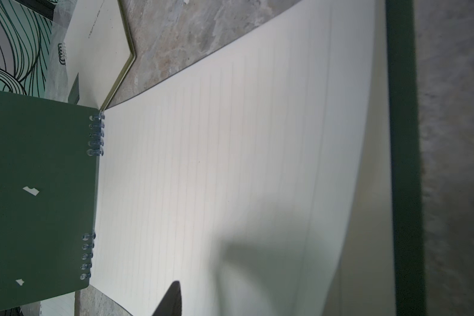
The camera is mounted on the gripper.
To place the dark green notebook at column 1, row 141 at the lined off-white page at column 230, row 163, which direction across the image would it travel, left or right?
Answer: Right
Would getting the lined off-white page to the dark green notebook involve moving it closer to the camera or farther from the camera?
Answer: Farther
